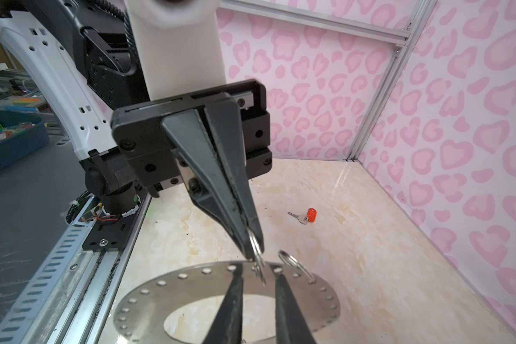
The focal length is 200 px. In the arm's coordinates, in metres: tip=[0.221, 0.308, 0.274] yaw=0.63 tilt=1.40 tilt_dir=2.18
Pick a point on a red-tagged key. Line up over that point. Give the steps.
Red-tagged key: at (311, 214)
Spot straight below the gripper: (256, 286)
Error right in the image ≈ 0.180 m
Error up in the image ≈ 0.304 m
Image right, in the arm's axes = (cos(yaw), sin(yaw)) = (cos(0.63), sin(0.63)) = (0.808, 0.589)
Image up, in the arm's axes = (-sin(yaw), cos(yaw)) = (-0.589, 0.808)
Move = error right × image right + error up × image up = 0.180 × (0.808, 0.589) + 0.304 × (-0.589, 0.808) = (-0.034, 0.352) m
New position = tip + move = (0.221, 0.308) + (-0.034, 0.352) = (0.187, 0.660) m
Length of the move = √((-0.034)² + 0.352²) = 0.354 m
Lined up before moving (within 0.02 m)? 0.354 ≥ 0.02, so no
